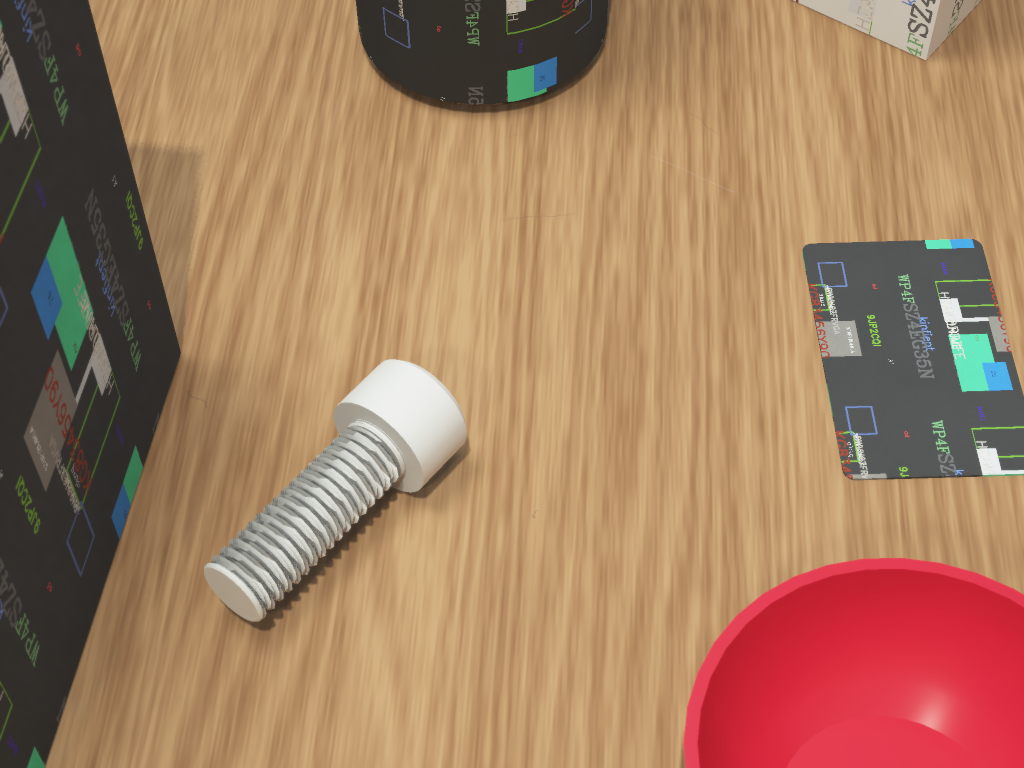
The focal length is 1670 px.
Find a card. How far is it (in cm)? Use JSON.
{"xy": [916, 360], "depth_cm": 47.5}
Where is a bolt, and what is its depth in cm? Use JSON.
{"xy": [342, 483], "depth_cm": 42.4}
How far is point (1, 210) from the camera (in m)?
0.343
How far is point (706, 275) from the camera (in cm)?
49.6
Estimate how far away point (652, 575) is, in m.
0.433
